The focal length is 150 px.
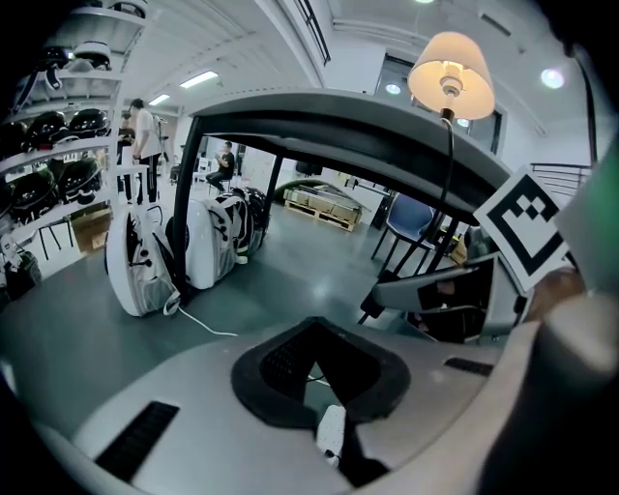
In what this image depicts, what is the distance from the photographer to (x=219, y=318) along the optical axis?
20.52 inches

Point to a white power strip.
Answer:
(332,429)

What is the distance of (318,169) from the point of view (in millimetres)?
2820

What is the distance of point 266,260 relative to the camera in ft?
3.161

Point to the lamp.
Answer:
(450,72)

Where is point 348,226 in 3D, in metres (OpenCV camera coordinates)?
(0.535, -0.294, 2.095)

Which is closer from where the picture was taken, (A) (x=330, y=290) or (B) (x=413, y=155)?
(B) (x=413, y=155)

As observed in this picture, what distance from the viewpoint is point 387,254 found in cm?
165.1

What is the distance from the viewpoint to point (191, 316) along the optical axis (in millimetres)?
476

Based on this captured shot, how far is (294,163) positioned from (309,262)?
2.400m

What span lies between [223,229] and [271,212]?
1.335 meters

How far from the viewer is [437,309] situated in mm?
93

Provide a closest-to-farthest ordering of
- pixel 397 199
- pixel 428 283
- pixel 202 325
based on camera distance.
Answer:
pixel 428 283, pixel 202 325, pixel 397 199

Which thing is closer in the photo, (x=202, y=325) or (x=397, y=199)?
(x=202, y=325)

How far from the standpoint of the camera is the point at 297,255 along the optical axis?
1125 millimetres

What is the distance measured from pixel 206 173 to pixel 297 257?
4017 mm

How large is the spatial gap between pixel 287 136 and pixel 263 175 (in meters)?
3.226

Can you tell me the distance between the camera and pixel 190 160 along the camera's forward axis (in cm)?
30.6

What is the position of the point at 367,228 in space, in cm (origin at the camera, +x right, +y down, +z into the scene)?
(97.9, -32.3, 250.7)
